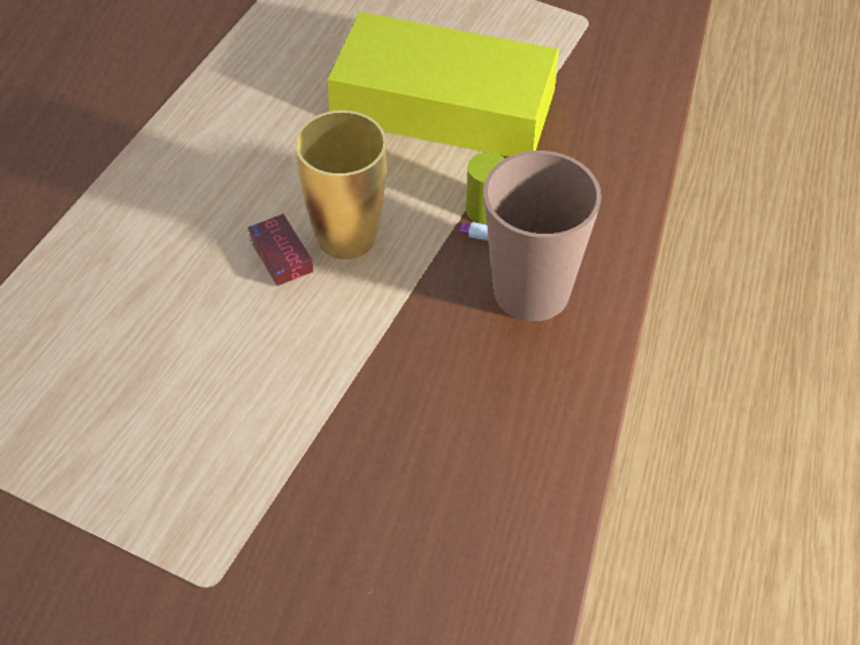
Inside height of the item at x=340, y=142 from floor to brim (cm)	9.7
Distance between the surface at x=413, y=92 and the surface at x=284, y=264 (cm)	17.9
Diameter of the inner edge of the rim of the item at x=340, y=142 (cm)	6.0
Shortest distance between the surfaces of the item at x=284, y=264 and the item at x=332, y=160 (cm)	1.2
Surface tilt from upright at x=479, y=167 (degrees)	90
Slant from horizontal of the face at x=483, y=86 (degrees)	0
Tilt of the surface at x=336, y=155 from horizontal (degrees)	86
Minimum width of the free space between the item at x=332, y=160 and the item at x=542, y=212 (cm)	7.6
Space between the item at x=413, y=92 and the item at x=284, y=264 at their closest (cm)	11.7
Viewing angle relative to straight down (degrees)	37
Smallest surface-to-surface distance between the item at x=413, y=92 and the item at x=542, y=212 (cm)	9.7
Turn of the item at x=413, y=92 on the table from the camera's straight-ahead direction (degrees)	75
